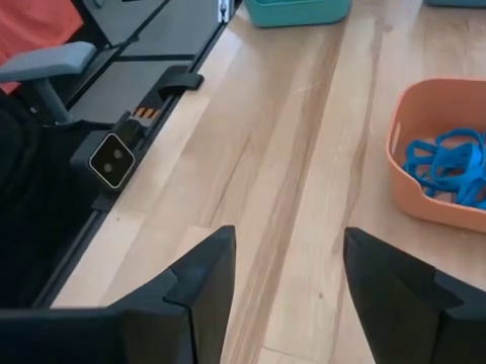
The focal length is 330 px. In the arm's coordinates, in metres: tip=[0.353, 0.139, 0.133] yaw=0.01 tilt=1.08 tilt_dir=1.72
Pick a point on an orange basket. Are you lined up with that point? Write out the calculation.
Orange basket: pixel (444, 104)
Spot straight below the gripper: (328, 346)
Offset right in the image ≈ 0.117 m
Offset up in the image ≈ 0.161 m
Image right, in the arm's axes = (cos(yaw), sin(yaw)) = (cos(0.01), sin(0.01)) = (1.000, 0.010)
Image up, in the arm's axes = (-sin(yaw), cos(yaw)) = (-0.010, 1.000)
Move = offset right × image right + offset up × image up = 0.117 × (1.000, 0.010) + 0.161 × (-0.010, 1.000) = (0.115, 0.162) m
Target = tip + move = (0.353, 0.139) + (0.115, 0.162) = (0.468, 0.301) m
Length of the move = √(0.115² + 0.162²) = 0.199 m
Lined up (within 0.02 m)? 0.199 ≥ 0.02, so no
